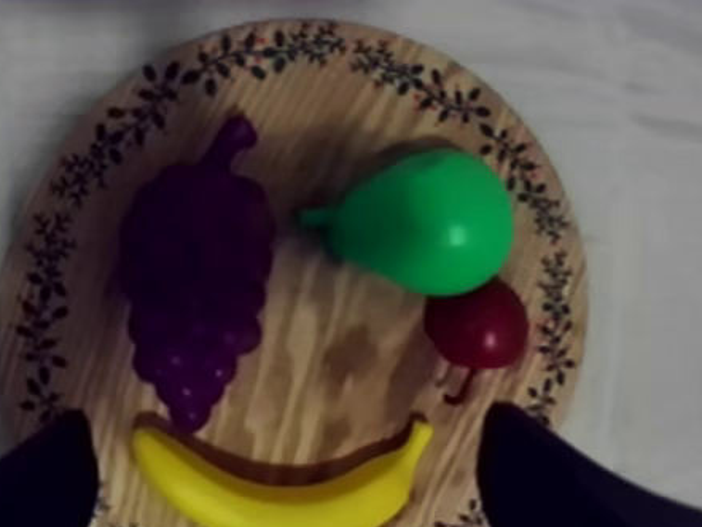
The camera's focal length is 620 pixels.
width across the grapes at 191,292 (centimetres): 6
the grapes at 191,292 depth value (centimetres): 23
